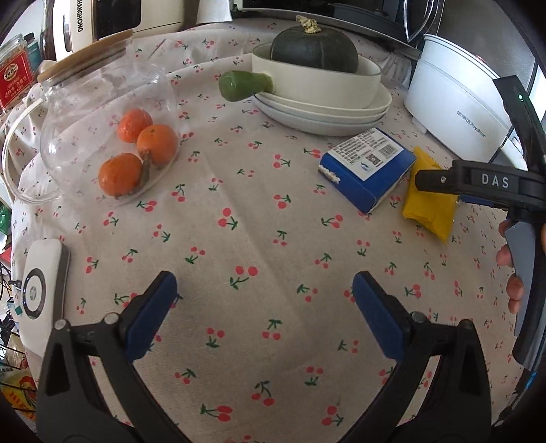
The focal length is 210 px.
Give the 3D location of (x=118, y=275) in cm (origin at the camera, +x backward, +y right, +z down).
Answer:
(-11.2, -9.8, 4.1)

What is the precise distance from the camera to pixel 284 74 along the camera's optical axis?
0.515ft

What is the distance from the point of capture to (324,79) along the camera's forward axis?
15.0cm

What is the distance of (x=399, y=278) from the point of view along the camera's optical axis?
126 millimetres

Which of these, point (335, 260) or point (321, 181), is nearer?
point (335, 260)

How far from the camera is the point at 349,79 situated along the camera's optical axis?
14.6 cm

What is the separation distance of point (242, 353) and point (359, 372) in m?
0.07

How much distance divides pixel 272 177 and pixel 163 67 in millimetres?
205

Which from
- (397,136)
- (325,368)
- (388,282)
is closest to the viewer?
(325,368)

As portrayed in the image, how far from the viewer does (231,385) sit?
3.33 inches

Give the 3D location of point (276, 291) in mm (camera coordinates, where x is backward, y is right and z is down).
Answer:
(-118, 7, 45)

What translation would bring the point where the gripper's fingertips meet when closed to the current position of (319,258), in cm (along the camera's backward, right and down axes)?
(-0.1, 3.6, -0.6)

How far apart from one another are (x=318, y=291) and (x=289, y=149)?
5.04 inches

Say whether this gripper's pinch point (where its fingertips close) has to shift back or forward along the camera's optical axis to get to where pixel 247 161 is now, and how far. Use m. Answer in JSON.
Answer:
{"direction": "forward", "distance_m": 0.046}

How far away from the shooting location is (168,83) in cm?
19.0

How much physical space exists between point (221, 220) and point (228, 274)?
1.51 inches

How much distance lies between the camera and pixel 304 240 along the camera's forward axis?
13.8 centimetres

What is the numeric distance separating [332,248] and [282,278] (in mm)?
41

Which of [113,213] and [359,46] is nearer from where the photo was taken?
[113,213]

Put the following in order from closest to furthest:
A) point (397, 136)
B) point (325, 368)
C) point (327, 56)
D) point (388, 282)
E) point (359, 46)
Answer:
point (325, 368), point (388, 282), point (327, 56), point (397, 136), point (359, 46)

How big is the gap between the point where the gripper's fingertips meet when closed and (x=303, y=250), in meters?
0.03

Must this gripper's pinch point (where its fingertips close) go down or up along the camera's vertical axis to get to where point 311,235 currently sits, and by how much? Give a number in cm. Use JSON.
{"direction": "up", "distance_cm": 2.0}

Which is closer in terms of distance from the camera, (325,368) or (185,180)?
(325,368)

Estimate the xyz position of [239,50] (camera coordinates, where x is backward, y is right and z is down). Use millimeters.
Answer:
(-216, -32, -219)

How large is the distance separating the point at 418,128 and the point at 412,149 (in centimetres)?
10.6

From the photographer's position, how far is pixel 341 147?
164 mm

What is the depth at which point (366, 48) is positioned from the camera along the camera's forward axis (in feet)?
0.88
